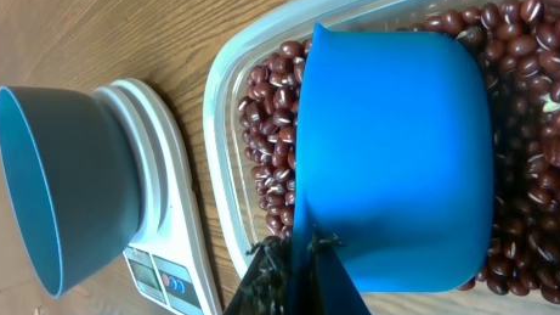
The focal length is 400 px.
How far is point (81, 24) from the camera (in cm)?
44.6
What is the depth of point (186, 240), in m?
0.313
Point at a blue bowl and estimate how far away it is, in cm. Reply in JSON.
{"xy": [64, 151], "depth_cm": 25.8}
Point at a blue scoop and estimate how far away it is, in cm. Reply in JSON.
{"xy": [394, 139], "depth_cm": 9.0}
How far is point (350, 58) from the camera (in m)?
0.101
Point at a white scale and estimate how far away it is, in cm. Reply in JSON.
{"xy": [164, 254], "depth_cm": 34.3}
